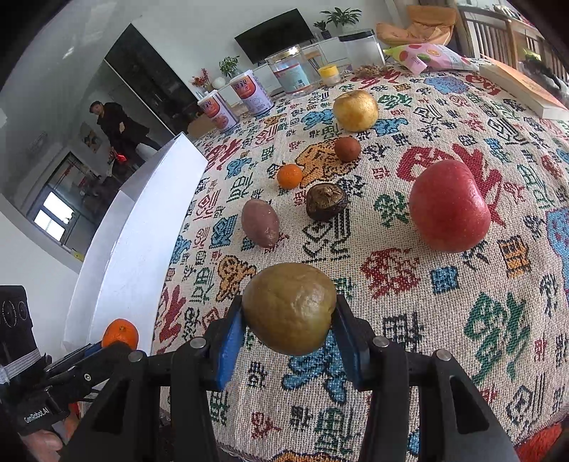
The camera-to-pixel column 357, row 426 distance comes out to 10.8 cm.
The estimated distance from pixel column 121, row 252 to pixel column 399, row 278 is 32.9 cm.
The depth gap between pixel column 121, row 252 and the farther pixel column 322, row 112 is 10.8 cm.
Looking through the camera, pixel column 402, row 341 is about 12.9 cm away.
